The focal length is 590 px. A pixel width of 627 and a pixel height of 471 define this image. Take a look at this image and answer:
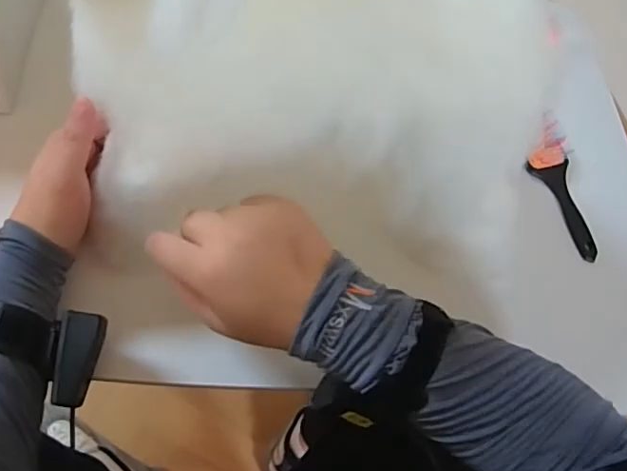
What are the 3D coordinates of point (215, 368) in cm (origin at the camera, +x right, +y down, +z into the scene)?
(-7.7, 10.6, 45.4)

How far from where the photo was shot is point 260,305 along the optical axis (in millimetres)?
356

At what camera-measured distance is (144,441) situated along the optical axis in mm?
1099

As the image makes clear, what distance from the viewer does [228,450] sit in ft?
3.691

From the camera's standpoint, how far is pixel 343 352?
0.363 meters

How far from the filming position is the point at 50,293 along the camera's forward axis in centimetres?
39.4

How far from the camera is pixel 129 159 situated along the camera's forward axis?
0.372 m

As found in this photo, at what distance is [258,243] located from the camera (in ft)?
1.154

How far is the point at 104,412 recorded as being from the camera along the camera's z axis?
1112 mm

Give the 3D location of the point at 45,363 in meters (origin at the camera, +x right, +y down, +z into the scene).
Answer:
(-0.183, 0.090, 0.369)

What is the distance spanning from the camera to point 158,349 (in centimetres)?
44.9

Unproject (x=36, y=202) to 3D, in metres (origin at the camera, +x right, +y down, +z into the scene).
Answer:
(-0.192, -0.022, 0.375)
